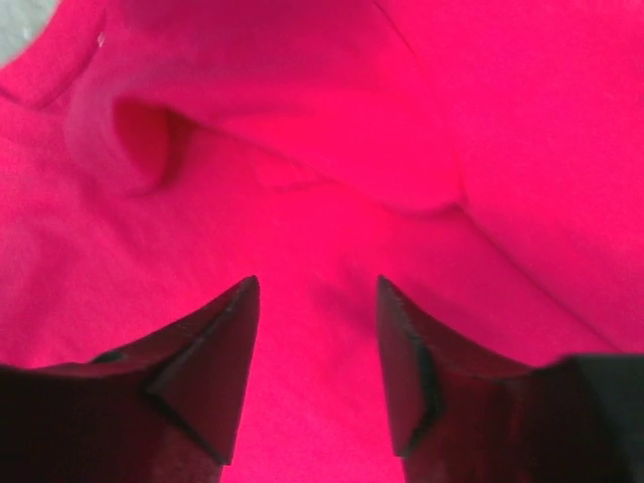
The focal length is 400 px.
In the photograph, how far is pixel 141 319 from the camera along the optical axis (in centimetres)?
23.0

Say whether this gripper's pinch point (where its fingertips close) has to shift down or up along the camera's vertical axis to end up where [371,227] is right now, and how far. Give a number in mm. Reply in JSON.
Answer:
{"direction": "up", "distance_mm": 24}

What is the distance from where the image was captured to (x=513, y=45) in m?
0.151

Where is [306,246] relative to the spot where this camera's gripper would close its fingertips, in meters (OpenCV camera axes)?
(-0.007, -0.015, 0.051)

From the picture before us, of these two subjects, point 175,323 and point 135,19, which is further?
point 135,19

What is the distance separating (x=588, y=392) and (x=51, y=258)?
27.7 centimetres

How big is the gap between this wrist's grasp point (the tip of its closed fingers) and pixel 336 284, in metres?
0.053

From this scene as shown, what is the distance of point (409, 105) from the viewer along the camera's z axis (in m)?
0.161

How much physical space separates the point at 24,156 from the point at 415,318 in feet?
0.780

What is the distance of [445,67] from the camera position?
15.9 centimetres

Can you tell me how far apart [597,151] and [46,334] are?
0.313 metres

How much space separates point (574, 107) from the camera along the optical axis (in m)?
0.154

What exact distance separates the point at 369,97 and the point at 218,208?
0.097 metres

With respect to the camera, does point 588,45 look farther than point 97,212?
No

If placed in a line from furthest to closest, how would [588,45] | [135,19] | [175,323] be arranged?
[135,19]
[588,45]
[175,323]

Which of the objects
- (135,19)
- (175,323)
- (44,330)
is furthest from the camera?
(44,330)

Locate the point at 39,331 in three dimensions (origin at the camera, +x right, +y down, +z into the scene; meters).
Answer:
(-0.183, 0.058, 0.247)

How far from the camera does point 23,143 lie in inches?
8.65

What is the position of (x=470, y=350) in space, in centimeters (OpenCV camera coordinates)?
(2.9, 2.3, 8.1)

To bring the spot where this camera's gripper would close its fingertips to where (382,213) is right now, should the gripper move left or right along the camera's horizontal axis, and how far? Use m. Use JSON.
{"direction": "right", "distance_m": 0.030}

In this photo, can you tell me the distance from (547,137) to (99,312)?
9.96 inches

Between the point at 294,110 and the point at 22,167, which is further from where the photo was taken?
the point at 22,167

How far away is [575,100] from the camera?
153mm

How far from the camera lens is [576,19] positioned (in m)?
0.146

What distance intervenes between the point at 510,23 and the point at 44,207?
256 mm

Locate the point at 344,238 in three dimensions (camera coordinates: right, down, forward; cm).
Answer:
(0.7, 0.0, 19.5)

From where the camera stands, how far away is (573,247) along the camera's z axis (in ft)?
0.545
